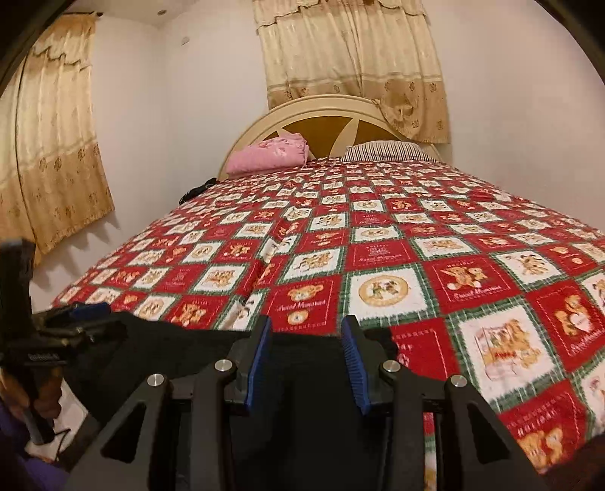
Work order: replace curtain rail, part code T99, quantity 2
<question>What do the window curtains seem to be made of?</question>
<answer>Woven fabric</answer>
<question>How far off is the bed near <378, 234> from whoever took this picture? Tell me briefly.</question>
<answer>Its depth is about 15.3 in.</answer>
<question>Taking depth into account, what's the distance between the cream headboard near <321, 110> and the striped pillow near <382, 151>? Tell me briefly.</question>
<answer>Estimated: 24.4 in.</answer>
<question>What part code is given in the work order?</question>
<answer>T99</answer>
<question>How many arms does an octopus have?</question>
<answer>Eight arms</answer>
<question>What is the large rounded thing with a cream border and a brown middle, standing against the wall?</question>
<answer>It is the headboard of the bed.</answer>
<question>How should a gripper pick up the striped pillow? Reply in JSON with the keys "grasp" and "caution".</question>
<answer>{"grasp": "pinch a soft edge or corner and lift slowly", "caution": "avoid catching the bedding underneath"}</answer>
